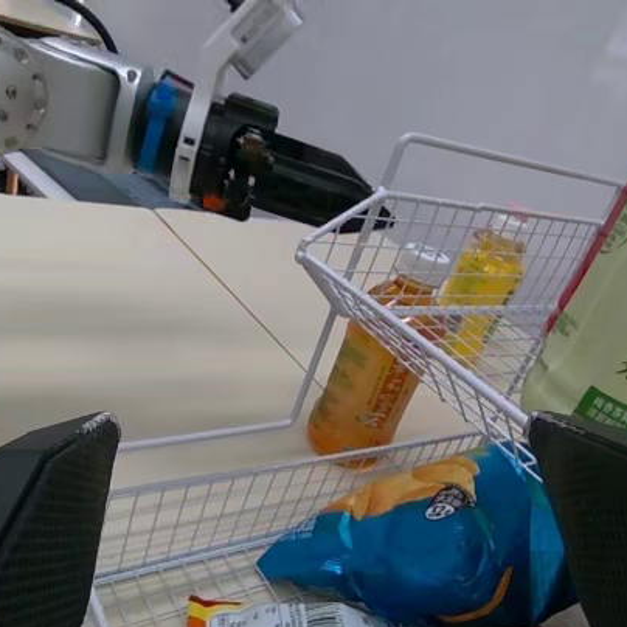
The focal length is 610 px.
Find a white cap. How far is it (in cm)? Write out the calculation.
Position in the image: (421, 263)
Endpoints: (401, 253), (447, 274)
Apparent size = √((447 − 401)² + (274 − 253)²) = 51 px
Real size ≈ 3.1 cm
Depth = focal length × real size ÷ apparent size = 610 × 3.1 ÷ 51 = 37.1 cm
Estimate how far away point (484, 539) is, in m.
0.228
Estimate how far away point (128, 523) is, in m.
0.321
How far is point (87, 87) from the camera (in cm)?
30.2
